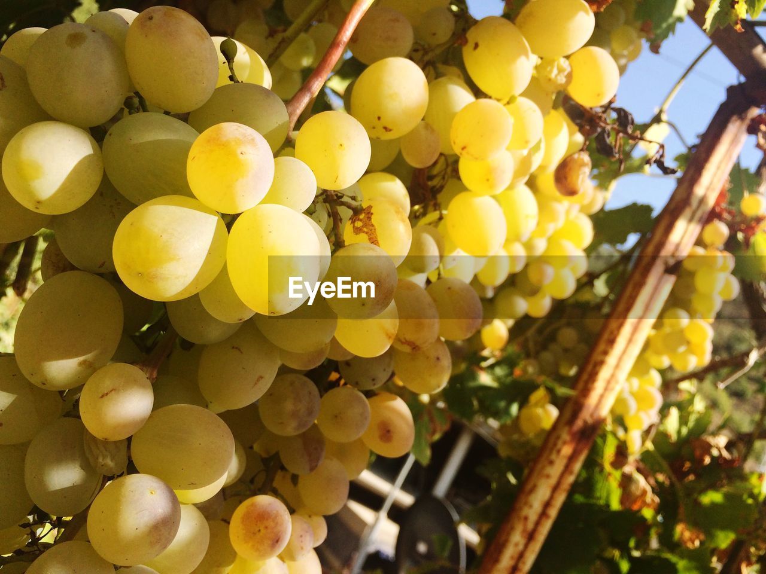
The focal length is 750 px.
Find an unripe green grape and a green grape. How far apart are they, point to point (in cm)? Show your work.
Unripe green grape: pixel (171, 59), depth ≈ 13.8 cm
Green grape: pixel (67, 330), depth ≈ 13.8 cm
Difference across the image ≈ 5.4 cm
Depth difference = 13.8 − 13.8 = 0.0 cm
Straight-line distance = √(difference across the image² + depth difference²) = √(5.4² + 0.0²) = 5.4 cm
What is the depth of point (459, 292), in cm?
19.0
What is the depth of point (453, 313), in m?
0.189
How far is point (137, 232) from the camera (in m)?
0.128
